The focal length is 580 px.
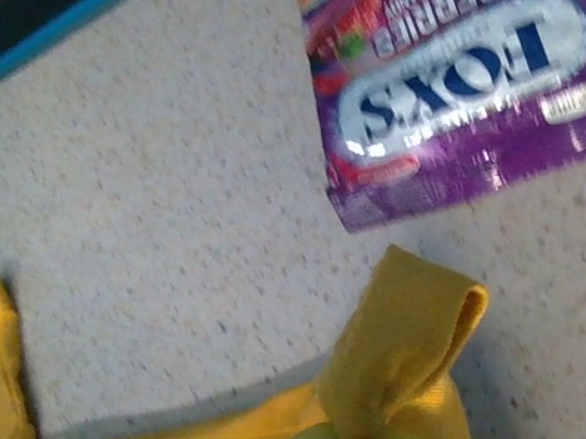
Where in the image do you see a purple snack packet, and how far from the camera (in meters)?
(475, 45), 0.207 meters

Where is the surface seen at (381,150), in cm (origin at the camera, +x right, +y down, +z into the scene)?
(3.5, -2.7, 22.8)

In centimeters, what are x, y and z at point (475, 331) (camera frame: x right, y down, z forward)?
(7.1, 4.4, 21.7)

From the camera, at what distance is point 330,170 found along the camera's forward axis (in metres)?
0.242

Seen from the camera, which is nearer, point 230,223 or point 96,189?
point 230,223

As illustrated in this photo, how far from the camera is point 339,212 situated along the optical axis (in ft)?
0.815

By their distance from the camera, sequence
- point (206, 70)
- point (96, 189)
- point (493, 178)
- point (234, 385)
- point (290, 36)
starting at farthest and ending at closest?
point (96, 189) → point (206, 70) → point (290, 36) → point (234, 385) → point (493, 178)

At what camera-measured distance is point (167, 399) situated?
0.299m

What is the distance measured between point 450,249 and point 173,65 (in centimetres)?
19.9

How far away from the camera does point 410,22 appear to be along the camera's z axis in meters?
0.224

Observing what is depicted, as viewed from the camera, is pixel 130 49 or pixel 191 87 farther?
pixel 130 49

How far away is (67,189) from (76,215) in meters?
0.020

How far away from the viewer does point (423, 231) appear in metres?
0.237

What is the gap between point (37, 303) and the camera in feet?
1.224

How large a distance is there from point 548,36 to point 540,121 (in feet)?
0.097

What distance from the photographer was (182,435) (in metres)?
0.284

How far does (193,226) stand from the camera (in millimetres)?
311

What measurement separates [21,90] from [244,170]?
21.9cm
